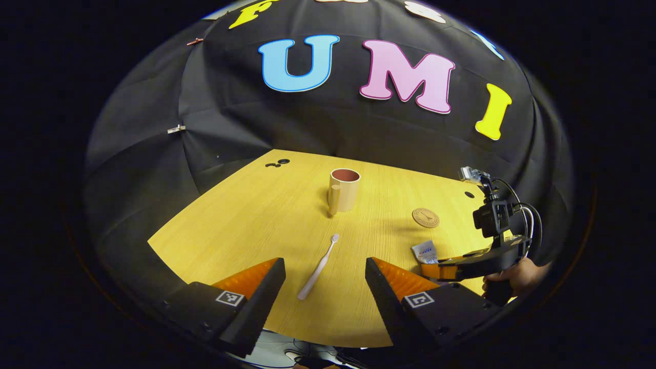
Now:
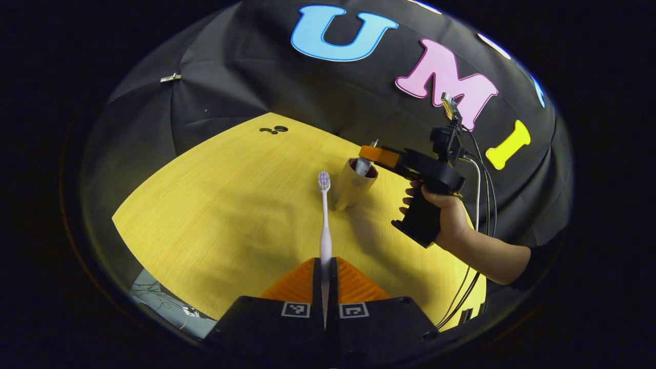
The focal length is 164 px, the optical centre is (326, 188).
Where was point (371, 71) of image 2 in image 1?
[337, 89]
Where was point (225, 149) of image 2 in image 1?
[239, 185]
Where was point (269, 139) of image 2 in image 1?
[274, 171]
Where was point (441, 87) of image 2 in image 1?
[400, 82]
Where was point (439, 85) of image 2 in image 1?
[399, 81]
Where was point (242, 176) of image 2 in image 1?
[255, 202]
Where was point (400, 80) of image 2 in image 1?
[363, 89]
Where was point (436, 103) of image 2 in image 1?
[404, 98]
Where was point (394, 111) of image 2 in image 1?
[372, 119]
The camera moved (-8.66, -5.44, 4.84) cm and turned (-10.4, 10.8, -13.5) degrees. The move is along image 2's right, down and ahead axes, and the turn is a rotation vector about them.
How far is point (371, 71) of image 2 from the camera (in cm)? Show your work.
Match in image 1: (337, 89)
Lens distortion: too large to triangulate
Depth by eye ~ 37.4 cm
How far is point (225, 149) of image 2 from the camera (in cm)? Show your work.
Match in image 1: (239, 185)
Lens distortion: too large to triangulate
Depth by eye ~ 37.6 cm
